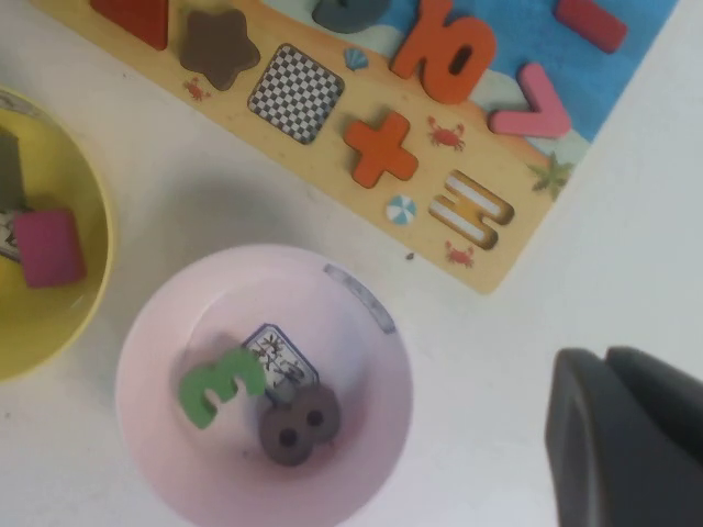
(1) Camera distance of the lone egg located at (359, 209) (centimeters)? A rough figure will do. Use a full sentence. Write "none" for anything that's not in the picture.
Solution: none
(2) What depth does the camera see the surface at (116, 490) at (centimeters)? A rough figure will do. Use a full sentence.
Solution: In camera coordinates, the surface at (116, 490) has a depth of 32 cm.
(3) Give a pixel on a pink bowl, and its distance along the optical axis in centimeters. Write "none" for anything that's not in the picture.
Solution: (363, 331), 31 cm
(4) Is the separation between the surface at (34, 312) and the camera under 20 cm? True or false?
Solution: false
